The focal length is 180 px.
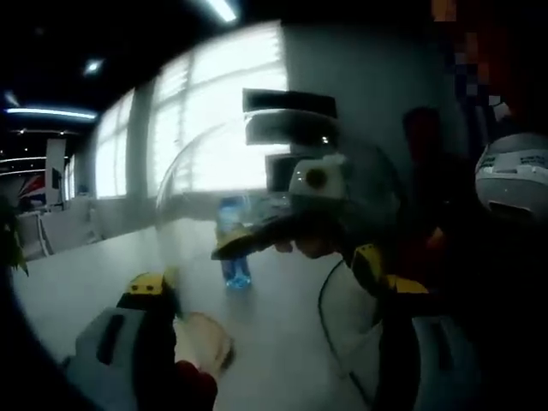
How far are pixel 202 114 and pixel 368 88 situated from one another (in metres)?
1.512

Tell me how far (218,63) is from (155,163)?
1314 millimetres

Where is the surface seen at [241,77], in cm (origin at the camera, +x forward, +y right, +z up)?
(141.9, -34.0, 114.6)

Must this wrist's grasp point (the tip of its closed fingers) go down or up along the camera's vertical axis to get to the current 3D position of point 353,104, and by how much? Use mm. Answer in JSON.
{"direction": "up", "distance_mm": 760}

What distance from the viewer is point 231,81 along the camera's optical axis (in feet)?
4.738

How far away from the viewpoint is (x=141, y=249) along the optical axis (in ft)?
1.932

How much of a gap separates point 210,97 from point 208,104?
0.287 ft

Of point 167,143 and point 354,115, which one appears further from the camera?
point 167,143

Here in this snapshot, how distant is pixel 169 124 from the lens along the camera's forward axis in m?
1.623

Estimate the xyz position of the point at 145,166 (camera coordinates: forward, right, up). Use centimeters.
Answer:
(173.9, -160.7, 38.3)

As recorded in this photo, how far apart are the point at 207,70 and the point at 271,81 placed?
795 mm

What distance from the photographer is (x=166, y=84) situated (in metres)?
1.625

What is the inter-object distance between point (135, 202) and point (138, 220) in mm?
237

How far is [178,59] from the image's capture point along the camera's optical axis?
1580 mm

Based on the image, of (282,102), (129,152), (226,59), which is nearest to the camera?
(282,102)

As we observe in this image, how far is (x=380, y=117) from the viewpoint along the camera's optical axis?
108.6 cm

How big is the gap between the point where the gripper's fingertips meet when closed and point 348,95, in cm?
143.3

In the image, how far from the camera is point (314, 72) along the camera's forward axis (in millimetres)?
1225

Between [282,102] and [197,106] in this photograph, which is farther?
[197,106]

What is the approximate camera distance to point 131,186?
1823mm

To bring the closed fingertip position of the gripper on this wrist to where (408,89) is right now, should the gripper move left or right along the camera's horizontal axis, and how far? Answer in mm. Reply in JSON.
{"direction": "right", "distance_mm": 1065}

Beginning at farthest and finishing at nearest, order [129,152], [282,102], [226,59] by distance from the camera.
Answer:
[129,152] > [226,59] > [282,102]

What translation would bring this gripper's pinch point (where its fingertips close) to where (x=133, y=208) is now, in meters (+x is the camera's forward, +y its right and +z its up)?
(1.717, -1.924, -0.087)

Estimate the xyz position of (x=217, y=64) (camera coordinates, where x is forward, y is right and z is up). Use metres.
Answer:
(1.463, -0.647, 1.425)

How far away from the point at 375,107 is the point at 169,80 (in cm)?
231.2

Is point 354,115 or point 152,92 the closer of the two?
point 354,115

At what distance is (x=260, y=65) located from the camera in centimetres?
136.6
